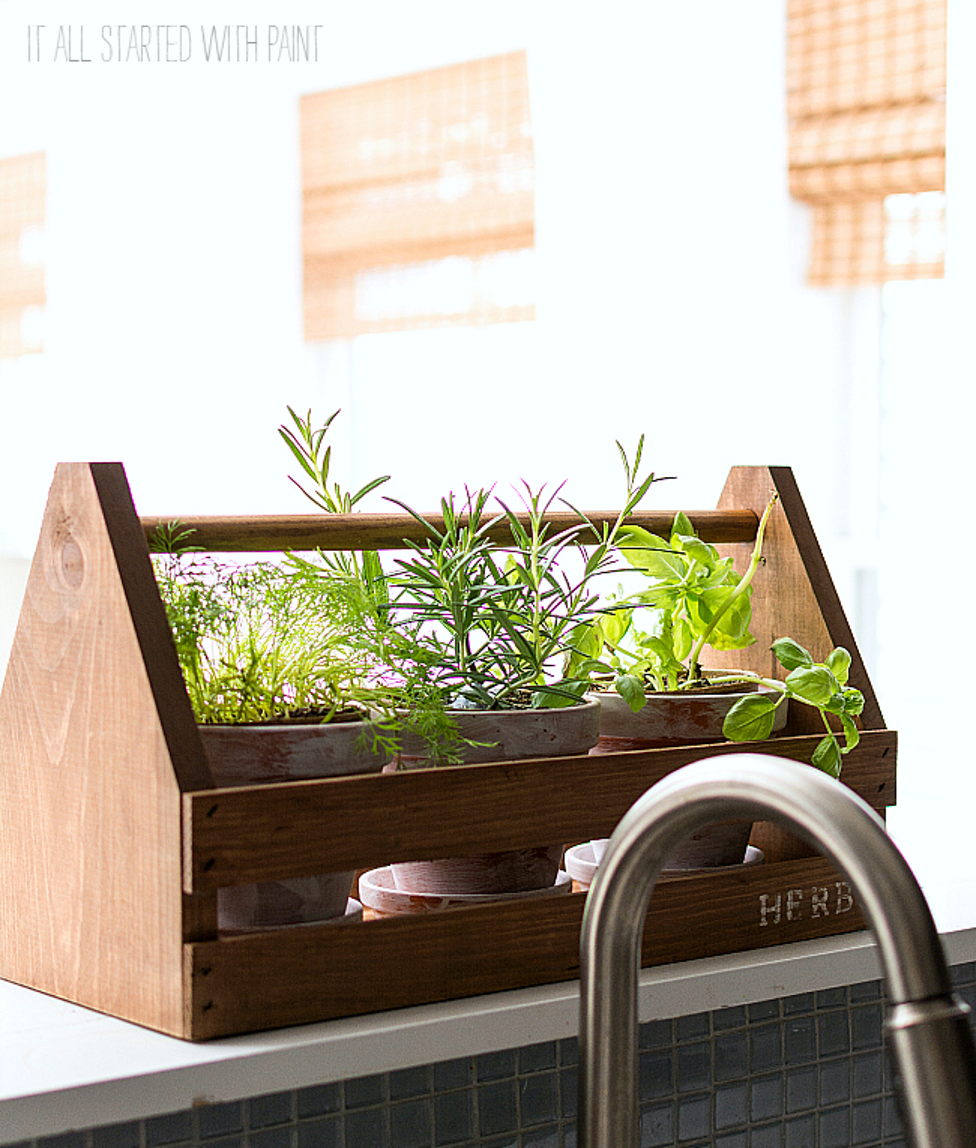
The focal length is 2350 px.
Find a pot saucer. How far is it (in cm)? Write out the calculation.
Pixel: (434, 902)
Edge pixels: (359, 895), (571, 892)
Span in pixels = √((571 - 359)² + (895 - 892)²) = 212 px
Real span ≈ 14.9 cm
Distance from the camera = focal length × real span / span in pixels = 2350 × 14.9 / 212 = 165.2 cm
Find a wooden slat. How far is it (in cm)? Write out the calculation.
Pixel: (454, 809)
Edge pixels: (189, 845), (892, 755)
Span in pixels = √((892 - 189)² + (845 - 755)²) = 709 px
Real span ≈ 46.9 cm
Distance from the camera = focal length × real span / span in pixels = 2350 × 46.9 / 709 = 155.5 cm
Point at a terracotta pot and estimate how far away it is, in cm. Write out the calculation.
Pixel: (286, 767)
Edge pixels: (278, 926), (289, 725)
Span in pixels = √((289 - 278)² + (926 - 725)²) = 201 px
Real span ≈ 13.3 cm
Distance from the camera = focal length × real span / span in pixels = 2350 × 13.3 / 201 = 155.5 cm
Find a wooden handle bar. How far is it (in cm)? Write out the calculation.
Pixel: (410, 528)
Edge pixels: (149, 533), (757, 519)
Span in pixels = √((757 - 149)² + (533 - 519)²) = 608 px
Real span ≈ 43.4 cm
Distance from the camera = focal length × real span / span in pixels = 2350 × 43.4 / 608 = 167.7 cm
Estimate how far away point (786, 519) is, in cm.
189.3
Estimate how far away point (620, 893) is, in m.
1.342
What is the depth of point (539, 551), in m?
1.719
